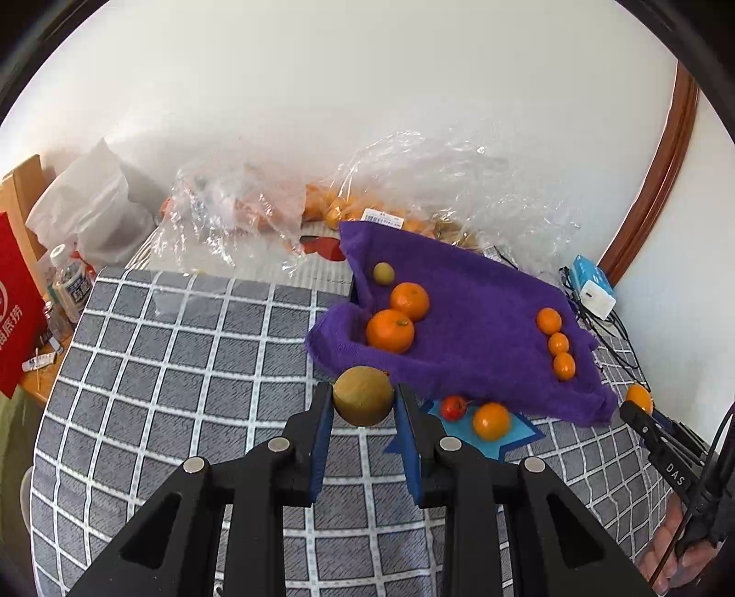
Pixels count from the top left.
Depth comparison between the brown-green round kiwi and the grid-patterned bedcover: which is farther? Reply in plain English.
Comparing the grid-patterned bedcover and the brown-green round kiwi, the more distant object is the grid-patterned bedcover.

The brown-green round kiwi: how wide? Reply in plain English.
The width of the brown-green round kiwi is 2.5 cm.

